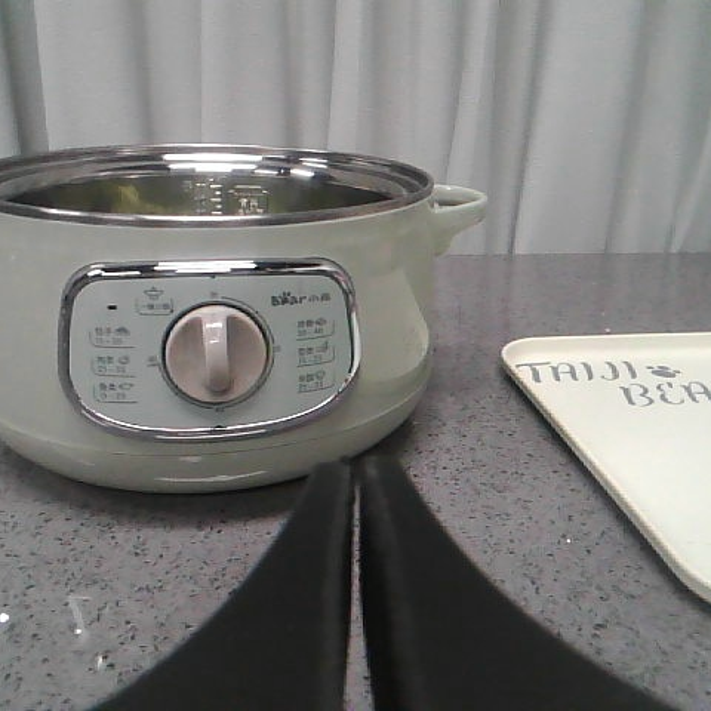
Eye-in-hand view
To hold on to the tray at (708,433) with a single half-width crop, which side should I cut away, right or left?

left

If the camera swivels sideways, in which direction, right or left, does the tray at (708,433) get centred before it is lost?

right

